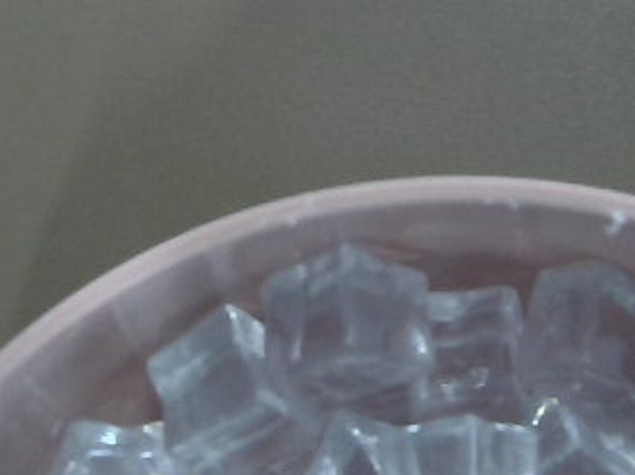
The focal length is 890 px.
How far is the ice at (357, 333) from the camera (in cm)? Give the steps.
Real size ≈ 2.9 cm
Opposite edges: (268, 339), (428, 329)
Size in pixels = sqrt((428 - 268)^2 + (339 - 329)^2) = 160 px
Depth = focal length * real size / size in pixels = 890 * 2.9 / 160 = 16.1 cm
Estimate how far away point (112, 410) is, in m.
0.166
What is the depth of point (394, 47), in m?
0.231
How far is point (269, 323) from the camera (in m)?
0.160
